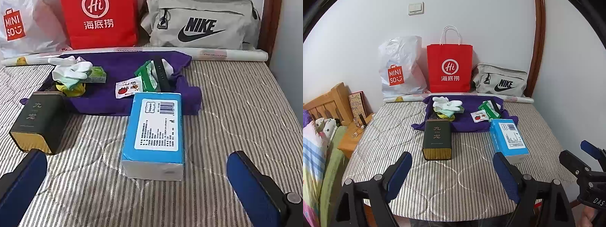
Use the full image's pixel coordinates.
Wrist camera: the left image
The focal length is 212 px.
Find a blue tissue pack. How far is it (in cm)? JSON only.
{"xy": [157, 128], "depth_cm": 32.9}
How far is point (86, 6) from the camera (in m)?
0.60
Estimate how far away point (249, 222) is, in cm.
23.8
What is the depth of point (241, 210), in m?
0.26
